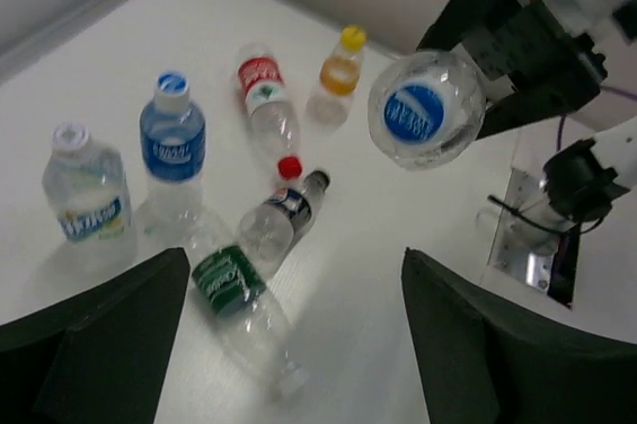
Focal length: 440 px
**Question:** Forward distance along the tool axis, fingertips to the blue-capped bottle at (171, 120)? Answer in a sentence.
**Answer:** Ignoring sideways offset, the blue-capped bottle at (171, 120) is ahead of the fingertips along the approach axis by 23.8 centimeters.

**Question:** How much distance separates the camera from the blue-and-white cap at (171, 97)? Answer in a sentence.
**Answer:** Relative to the camera, the blue-and-white cap at (171, 97) sits at a depth of 38.2 centimeters.

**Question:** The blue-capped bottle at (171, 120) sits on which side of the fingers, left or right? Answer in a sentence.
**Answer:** From the hand's current position, the blue-capped bottle at (171, 120) is to the left.

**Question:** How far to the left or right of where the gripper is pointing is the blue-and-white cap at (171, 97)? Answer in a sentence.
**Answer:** I need to move sideways to line up with the blue-and-white cap at (171, 97), and the move is 11.1 centimeters left.

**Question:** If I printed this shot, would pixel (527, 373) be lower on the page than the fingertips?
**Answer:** Yes.

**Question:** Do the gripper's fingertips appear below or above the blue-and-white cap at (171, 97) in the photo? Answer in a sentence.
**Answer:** In the photo, the gripper's fingertips are below the blue-and-white cap at (171, 97).

